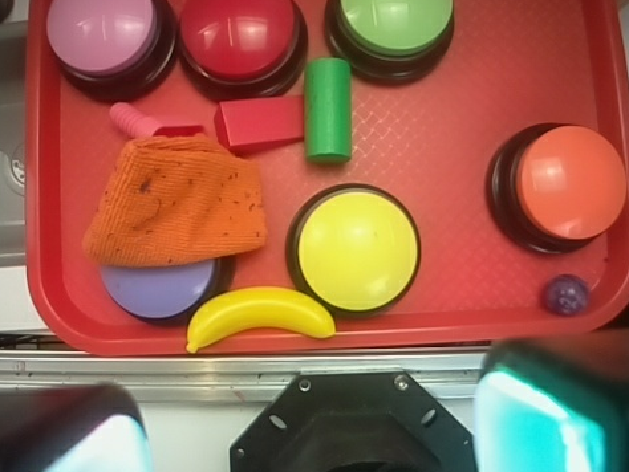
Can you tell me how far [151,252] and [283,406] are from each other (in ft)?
0.392

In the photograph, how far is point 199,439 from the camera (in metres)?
0.278

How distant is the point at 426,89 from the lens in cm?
29.9

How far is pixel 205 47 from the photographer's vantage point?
269mm

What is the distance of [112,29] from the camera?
0.273 meters

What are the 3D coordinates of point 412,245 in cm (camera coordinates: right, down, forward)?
(5.9, 0.6, 26.3)

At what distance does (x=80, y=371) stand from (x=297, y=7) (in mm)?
279

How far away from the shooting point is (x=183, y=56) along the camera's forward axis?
287mm

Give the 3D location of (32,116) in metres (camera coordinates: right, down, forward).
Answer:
(-0.189, -0.081, 0.286)

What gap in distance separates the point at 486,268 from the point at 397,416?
114 millimetres

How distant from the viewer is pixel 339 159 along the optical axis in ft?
0.915

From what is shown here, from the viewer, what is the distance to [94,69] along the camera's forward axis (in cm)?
27.4

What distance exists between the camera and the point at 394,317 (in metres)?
0.284

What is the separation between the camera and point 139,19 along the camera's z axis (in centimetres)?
27.4

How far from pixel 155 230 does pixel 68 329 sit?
4.30 inches

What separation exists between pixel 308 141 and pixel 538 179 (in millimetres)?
142

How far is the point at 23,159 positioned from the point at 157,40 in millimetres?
126

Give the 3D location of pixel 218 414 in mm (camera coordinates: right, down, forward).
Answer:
(-63, 116, 279)
